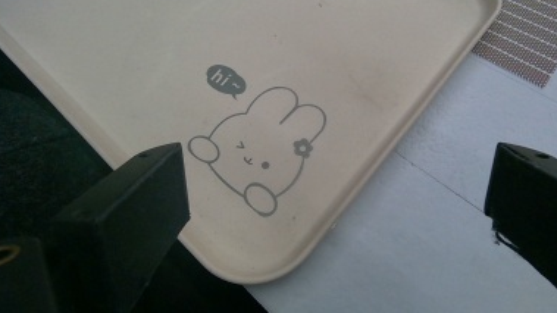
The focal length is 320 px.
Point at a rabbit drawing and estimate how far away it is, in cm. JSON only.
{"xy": [257, 152], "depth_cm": 18.8}
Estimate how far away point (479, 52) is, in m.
0.218
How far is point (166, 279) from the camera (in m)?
0.154
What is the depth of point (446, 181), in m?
0.178
